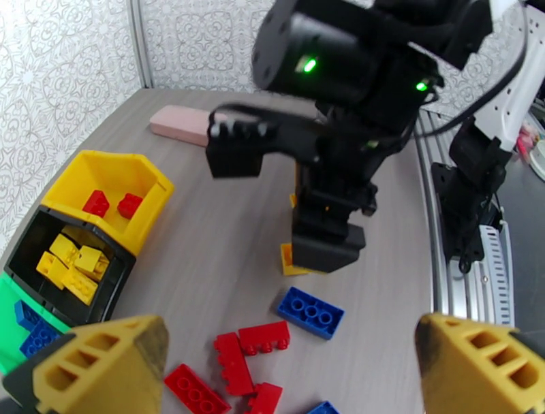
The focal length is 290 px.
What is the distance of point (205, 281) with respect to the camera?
0.315m

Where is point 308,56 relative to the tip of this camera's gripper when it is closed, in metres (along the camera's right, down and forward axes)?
(0.009, -0.118, 0.037)

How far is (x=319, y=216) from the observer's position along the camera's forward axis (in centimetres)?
20.8

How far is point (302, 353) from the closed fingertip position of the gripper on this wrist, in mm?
206

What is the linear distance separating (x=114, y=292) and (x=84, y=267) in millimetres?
62

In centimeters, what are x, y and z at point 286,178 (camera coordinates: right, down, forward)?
(0.1, -3.2, 43.4)

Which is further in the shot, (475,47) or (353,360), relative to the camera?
(353,360)

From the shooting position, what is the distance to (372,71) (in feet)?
0.471

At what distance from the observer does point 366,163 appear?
8.03 inches

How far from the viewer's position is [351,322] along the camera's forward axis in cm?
28.5

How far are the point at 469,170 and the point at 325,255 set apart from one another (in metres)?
0.236

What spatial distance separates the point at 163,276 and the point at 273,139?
225 millimetres

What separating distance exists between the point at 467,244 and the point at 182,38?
0.768 metres

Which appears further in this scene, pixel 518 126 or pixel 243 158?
pixel 518 126

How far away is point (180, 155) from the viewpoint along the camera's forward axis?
466 mm

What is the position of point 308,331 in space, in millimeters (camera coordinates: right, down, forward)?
(24, 141, 278)

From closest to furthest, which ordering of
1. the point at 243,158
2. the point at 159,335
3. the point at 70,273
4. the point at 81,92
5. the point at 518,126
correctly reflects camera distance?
the point at 159,335 < the point at 243,158 < the point at 518,126 < the point at 70,273 < the point at 81,92

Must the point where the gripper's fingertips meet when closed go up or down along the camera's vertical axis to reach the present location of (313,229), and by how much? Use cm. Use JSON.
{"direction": "up", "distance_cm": 2.6}

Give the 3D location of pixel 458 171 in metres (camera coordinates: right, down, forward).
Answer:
(0.248, -0.039, 0.350)

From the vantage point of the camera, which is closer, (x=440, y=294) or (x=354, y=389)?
(x=354, y=389)

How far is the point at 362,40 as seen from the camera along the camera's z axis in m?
0.133

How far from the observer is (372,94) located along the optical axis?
6.27 inches

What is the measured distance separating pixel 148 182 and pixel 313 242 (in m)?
0.275

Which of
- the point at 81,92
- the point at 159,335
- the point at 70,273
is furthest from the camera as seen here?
the point at 81,92

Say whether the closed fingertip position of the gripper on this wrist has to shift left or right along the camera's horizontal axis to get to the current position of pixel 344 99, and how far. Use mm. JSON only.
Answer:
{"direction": "right", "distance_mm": 31}

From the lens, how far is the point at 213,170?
0.226 m

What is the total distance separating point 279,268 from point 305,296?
55 mm
